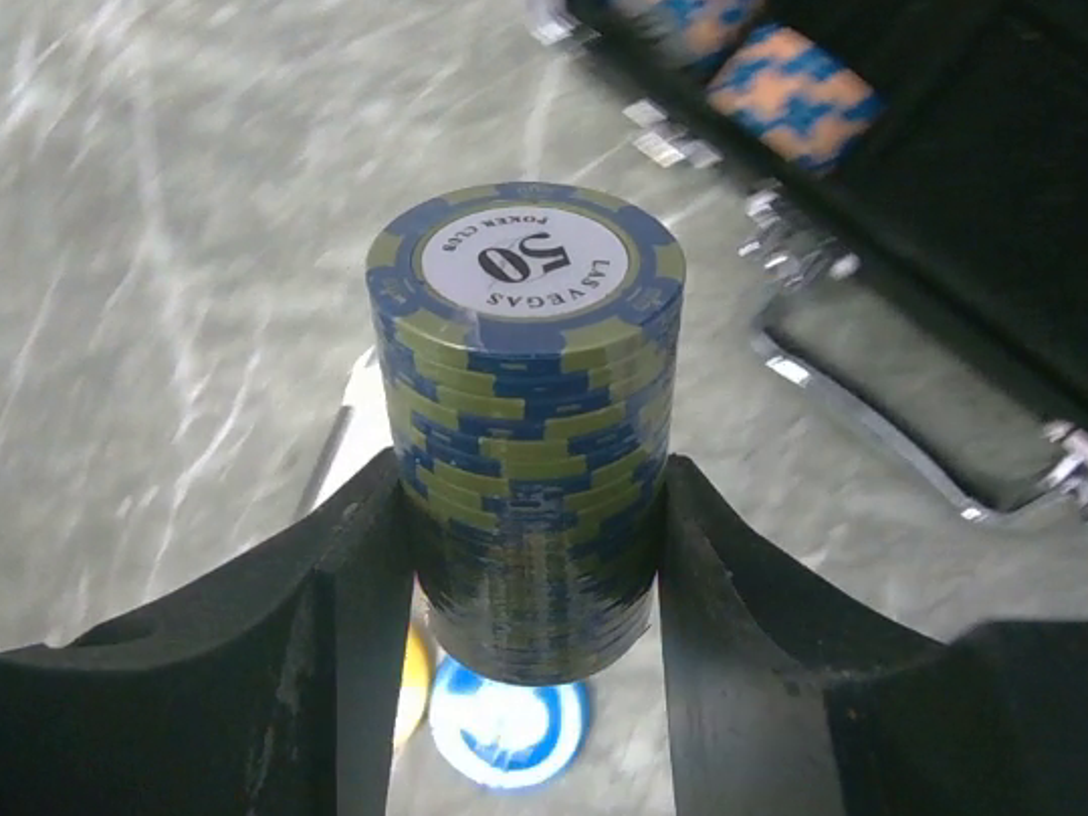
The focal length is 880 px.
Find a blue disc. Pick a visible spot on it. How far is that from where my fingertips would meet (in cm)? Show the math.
Where the fingertips would meet: at (539, 470), depth ≈ 14.9 cm
Blue disc: at (505, 728), depth ≈ 27.2 cm
Ahead = object depth - fingertip depth = 27.2 - 14.9 = 12.3 cm
Right of the fingertips ≈ -1.5 cm
Down from the fingertips ≈ 9.6 cm
Straight-line distance = sqrt(ahead^2 + right^2 + down^2) = sqrt(12.3^2 + (-1.5)^2 + 9.6^2) = 15.7 cm
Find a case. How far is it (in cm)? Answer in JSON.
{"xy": [1018, 140], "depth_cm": 24.8}
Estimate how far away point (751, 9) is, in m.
0.23
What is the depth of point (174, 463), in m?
0.30
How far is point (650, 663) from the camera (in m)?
0.27
